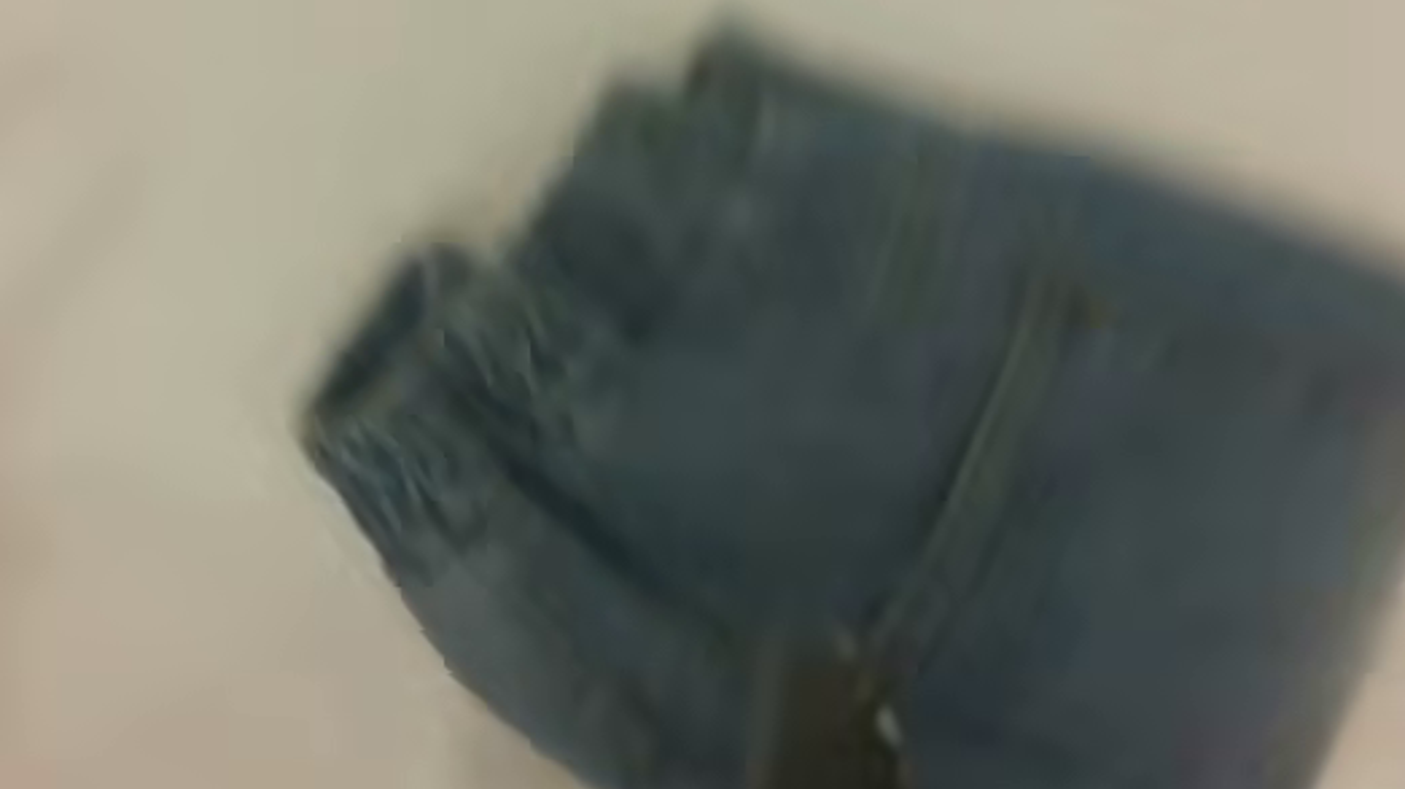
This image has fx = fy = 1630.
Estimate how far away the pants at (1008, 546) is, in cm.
44.3
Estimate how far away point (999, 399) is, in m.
0.452
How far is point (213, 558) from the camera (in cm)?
45.4
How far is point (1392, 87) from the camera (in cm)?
46.9
